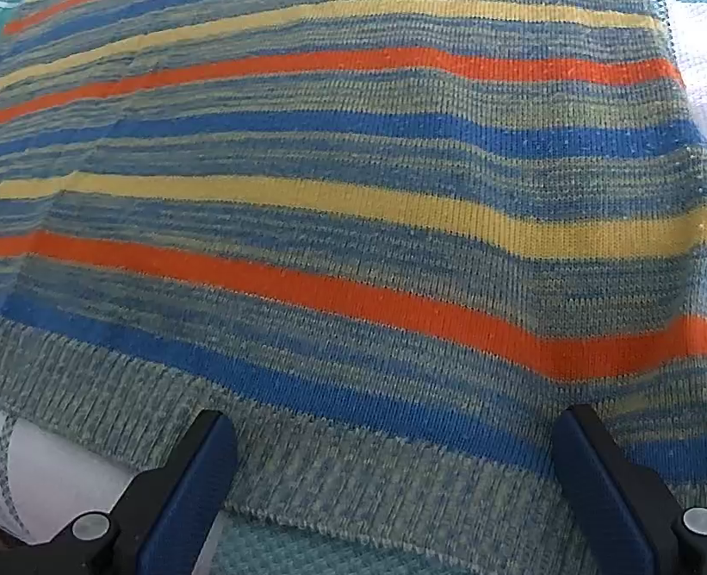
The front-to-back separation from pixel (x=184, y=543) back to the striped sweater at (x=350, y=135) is 6.6 cm.
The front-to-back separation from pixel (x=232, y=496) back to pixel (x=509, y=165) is 2.4 cm.
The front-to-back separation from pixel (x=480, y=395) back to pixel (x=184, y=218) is 3.8 cm.
